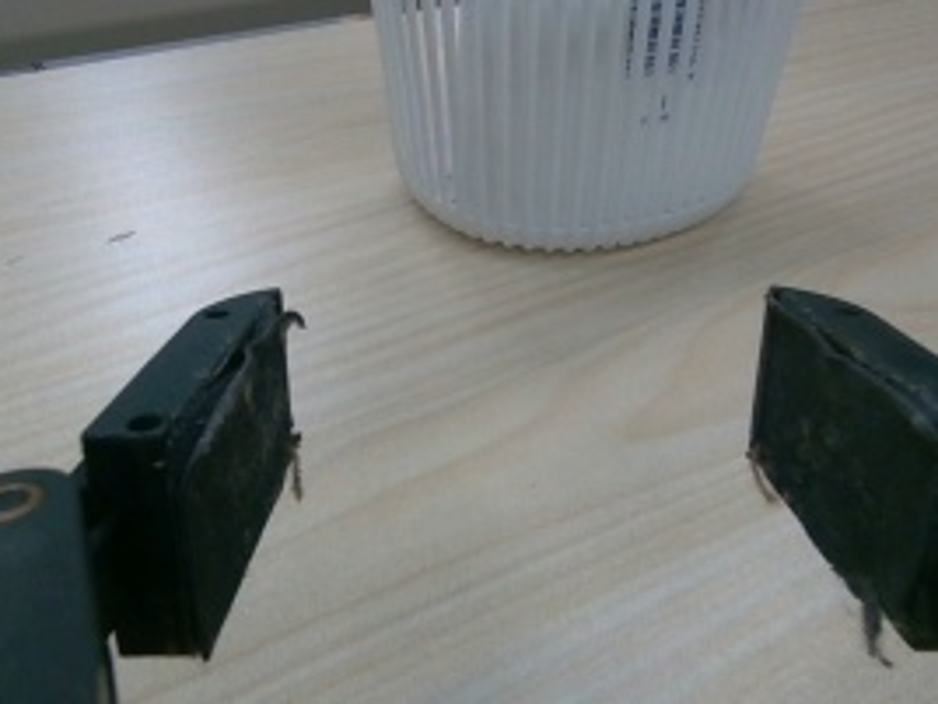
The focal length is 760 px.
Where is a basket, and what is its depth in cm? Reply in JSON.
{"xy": [596, 92], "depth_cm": 21.0}
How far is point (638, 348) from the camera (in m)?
0.220
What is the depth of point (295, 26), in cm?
159.9
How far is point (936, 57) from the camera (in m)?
0.395
